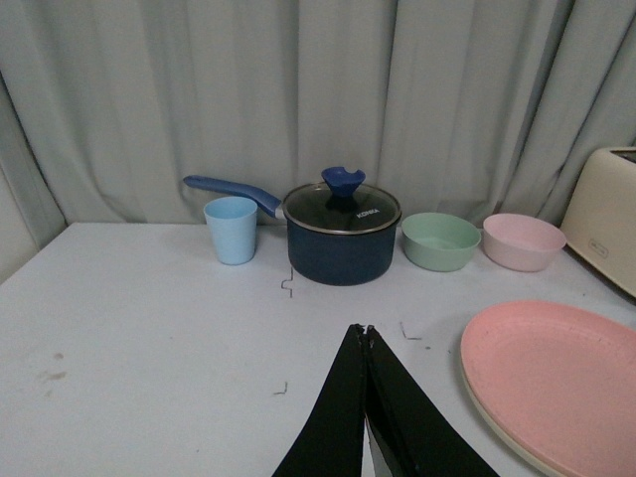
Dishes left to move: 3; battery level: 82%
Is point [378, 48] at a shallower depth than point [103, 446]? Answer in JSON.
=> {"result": false}
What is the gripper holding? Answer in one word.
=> Nothing
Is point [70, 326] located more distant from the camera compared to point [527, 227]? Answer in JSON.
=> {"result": false}
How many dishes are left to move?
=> There are 3 dishes left to move.
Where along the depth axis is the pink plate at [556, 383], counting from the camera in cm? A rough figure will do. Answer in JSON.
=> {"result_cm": 40}
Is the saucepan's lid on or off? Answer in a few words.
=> The lid is on.
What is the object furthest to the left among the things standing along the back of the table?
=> It is a light blue cup.
